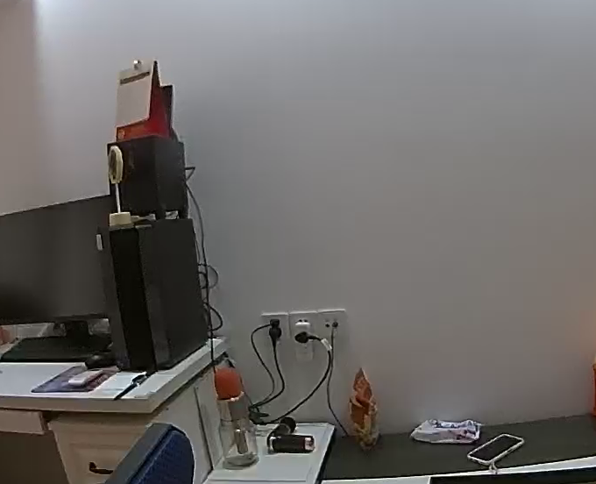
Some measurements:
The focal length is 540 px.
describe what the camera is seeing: A desk with a monitor and a black computer tower against a plain wall, with wall sockets, cables, a bottle and a few small items on the lower surfaces to the right.
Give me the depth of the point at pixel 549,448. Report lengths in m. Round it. 1.3
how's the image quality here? a bit soft and grainy, but readable
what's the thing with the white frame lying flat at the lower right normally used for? calls, messages and apps, it looks like a phone
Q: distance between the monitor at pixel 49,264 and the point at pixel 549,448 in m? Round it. 1.6
